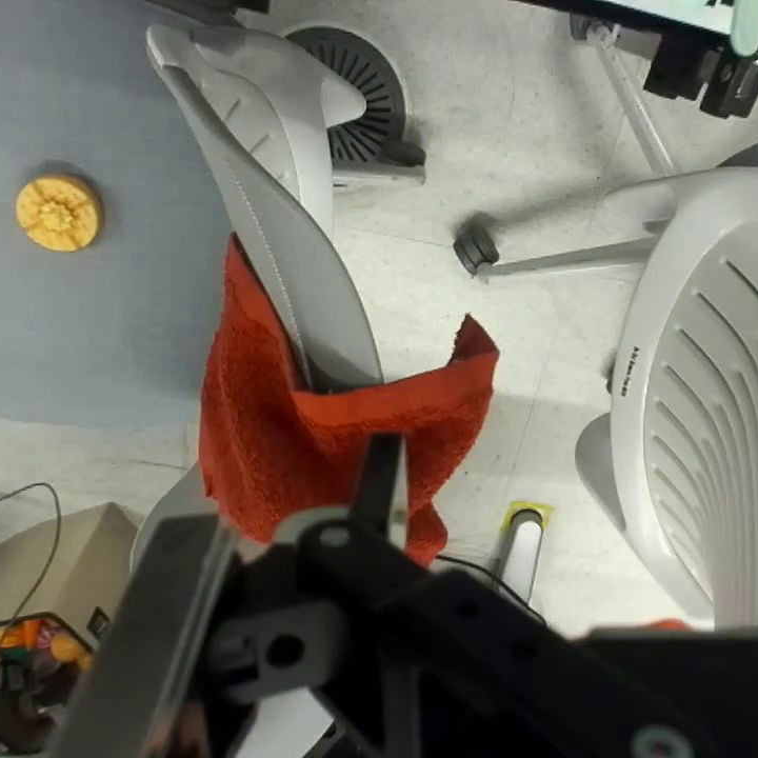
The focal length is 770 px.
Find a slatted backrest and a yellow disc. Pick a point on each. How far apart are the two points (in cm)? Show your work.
Slatted backrest: at (756, 367), depth: about 57.8 cm
Yellow disc: at (58, 212), depth: about 72.9 cm
Gap in the image plane: about 62.3 cm
Depth gap = 72.9 - 57.8 = 15.1 cm
Total distance = sqrt(gap in the image plane^2 + depth gap^2) = sqrt(62.3^2 + 15.1^2) = 64.1 cm
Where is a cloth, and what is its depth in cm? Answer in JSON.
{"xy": [335, 433], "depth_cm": 35.6}
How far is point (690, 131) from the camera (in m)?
1.146
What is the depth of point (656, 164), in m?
1.074
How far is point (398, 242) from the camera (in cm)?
126.4
